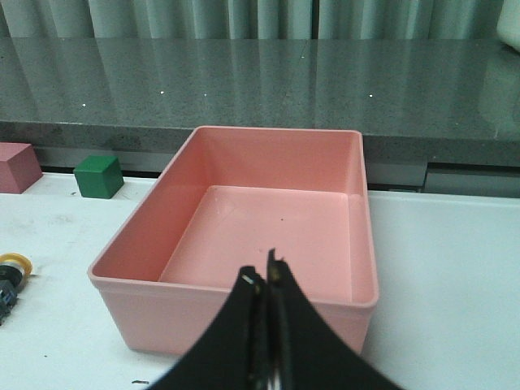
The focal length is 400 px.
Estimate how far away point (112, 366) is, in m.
0.376
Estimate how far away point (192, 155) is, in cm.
55.3
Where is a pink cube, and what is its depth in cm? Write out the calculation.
Position in the image: (20, 170)
Edge pixels: (21, 143), (21, 192)
Size in the image = 192 - 143 = 49 px
Actual size ≈ 8.1 cm
Depth = focal length · actual size / size in the image = 400 · 8.1 / 49 = 66.1 cm
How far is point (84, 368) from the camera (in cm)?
37.6
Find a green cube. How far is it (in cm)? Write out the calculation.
Position in the image: (98, 174)
Edge pixels: (97, 197), (99, 156)
Size in the image = √((99 - 97)² + (197 - 156)²) = 41 px
Actual size ≈ 6.5 cm
Depth = focal length · actual size / size in the image = 400 · 6.5 / 41 = 63.4 cm
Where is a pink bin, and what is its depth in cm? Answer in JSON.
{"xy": [242, 191], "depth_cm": 61.5}
